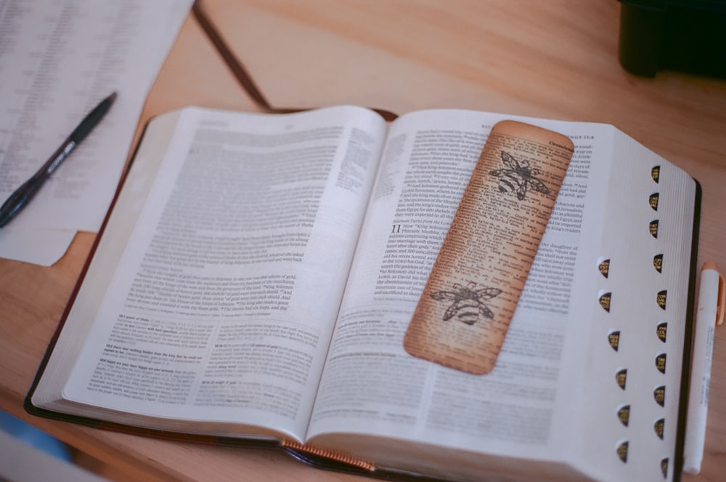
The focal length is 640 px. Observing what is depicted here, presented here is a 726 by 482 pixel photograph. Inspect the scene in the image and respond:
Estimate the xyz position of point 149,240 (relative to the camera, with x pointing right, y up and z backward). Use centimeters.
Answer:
(-21, 0, -62)

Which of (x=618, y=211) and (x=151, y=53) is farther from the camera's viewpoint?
(x=151, y=53)

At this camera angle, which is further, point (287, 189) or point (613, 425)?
point (287, 189)

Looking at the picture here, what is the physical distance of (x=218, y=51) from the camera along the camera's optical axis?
0.76 m

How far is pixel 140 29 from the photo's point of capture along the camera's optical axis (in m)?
0.79

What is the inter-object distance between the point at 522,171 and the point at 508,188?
0.02 m

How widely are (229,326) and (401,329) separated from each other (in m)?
0.15

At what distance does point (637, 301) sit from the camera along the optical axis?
508 millimetres

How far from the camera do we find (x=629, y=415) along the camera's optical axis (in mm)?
471

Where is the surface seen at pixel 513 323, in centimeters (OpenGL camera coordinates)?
(12, -6, -50)

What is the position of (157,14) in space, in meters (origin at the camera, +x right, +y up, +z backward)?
(-0.26, 0.28, -0.80)

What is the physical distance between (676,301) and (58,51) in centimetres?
75

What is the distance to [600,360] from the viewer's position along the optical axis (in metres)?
0.48

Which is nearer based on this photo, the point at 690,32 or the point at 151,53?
the point at 690,32

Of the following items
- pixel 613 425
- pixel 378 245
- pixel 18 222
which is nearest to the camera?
pixel 613 425

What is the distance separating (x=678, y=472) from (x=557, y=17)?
48 cm

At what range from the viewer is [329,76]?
710 millimetres

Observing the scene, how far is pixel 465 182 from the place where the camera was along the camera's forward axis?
0.57m

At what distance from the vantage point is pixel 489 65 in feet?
2.25

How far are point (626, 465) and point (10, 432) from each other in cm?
58

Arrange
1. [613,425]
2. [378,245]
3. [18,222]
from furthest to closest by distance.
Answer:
1. [18,222]
2. [378,245]
3. [613,425]

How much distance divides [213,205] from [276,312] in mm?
147

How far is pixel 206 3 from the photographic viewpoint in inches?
31.2
